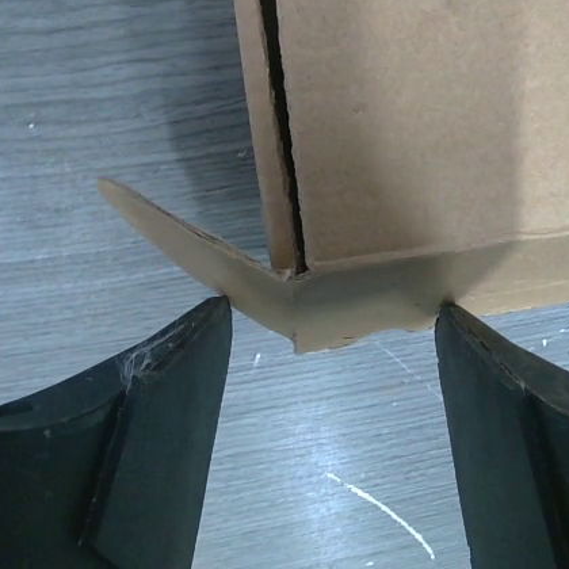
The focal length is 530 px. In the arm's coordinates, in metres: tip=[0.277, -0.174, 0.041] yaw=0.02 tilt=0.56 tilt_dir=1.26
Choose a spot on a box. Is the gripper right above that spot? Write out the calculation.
Box: at (508, 114)
Where the gripper would land: (311, 265)
Gap right in the image: about 0.031 m
Gap up in the image: about 0.056 m
Image right, in the arm's axes = (cos(yaw), sin(yaw)) = (cos(0.02), sin(0.02)) = (1.000, 0.020)
Image up, in the arm's axes = (-sin(yaw), cos(yaw)) = (-0.020, 1.000)
Move = gap right * image right + gap up * image up = 0.031 * (1.000, 0.020) + 0.056 * (-0.020, 1.000) = (0.030, 0.057) m
Target = tip + move = (0.277, -0.174) + (0.030, 0.057) = (0.307, -0.117) m
Length of the move = sqrt(0.030^2 + 0.057^2) = 0.064 m
Lined up (within 0.02 m)? 0.064 >= 0.02, so no
